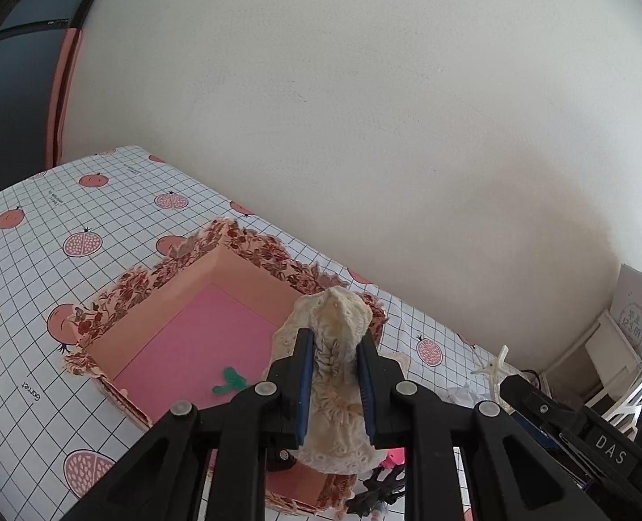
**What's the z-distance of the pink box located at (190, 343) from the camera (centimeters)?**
29 cm

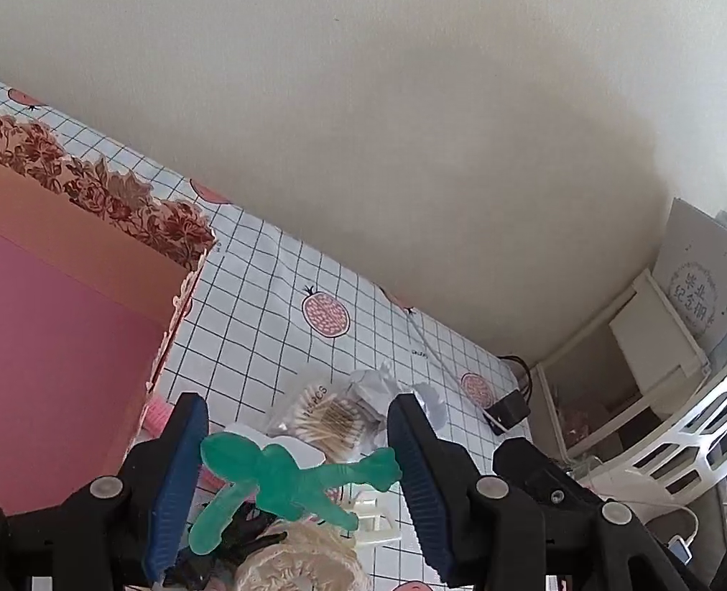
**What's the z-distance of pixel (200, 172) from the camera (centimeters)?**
56 cm

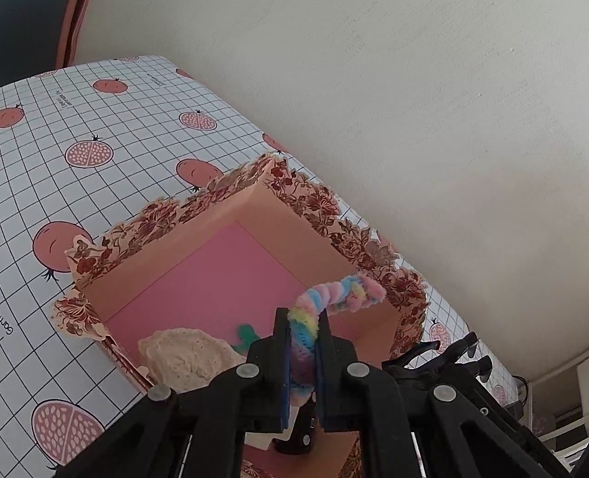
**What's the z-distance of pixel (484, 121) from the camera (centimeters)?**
39 cm

